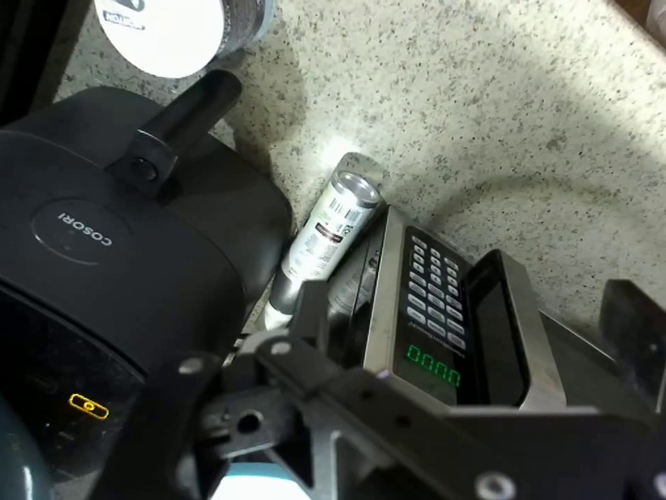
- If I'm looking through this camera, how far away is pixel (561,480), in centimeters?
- About 7.8 centimeters.
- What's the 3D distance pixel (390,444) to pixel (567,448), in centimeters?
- Looks like 3.2 centimeters.
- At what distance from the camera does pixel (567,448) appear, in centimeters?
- Roughly 8.5 centimeters from the viewpoint.
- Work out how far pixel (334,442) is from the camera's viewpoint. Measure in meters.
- Roughly 0.093 meters.
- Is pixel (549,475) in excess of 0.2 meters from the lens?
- No.
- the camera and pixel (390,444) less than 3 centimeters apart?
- No.
